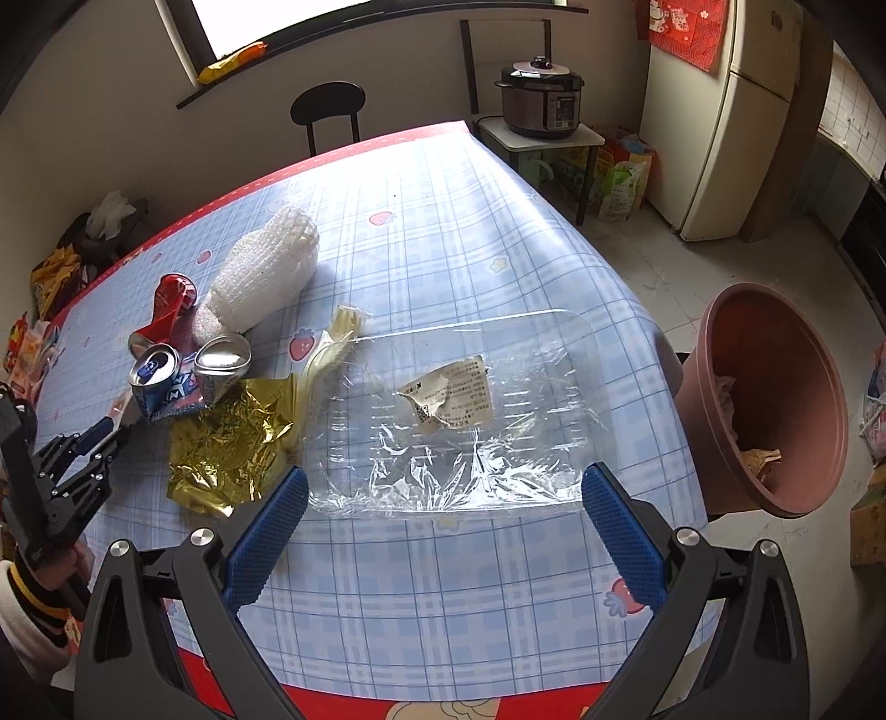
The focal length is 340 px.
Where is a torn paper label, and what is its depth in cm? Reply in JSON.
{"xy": [450, 396], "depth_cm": 20.7}
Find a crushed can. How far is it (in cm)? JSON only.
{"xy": [222, 361], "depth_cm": 22.3}
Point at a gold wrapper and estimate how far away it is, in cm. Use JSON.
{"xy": [222, 451], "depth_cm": 21.0}
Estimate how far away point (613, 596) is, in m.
0.138
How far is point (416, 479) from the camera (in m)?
0.203
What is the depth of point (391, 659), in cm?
15.0
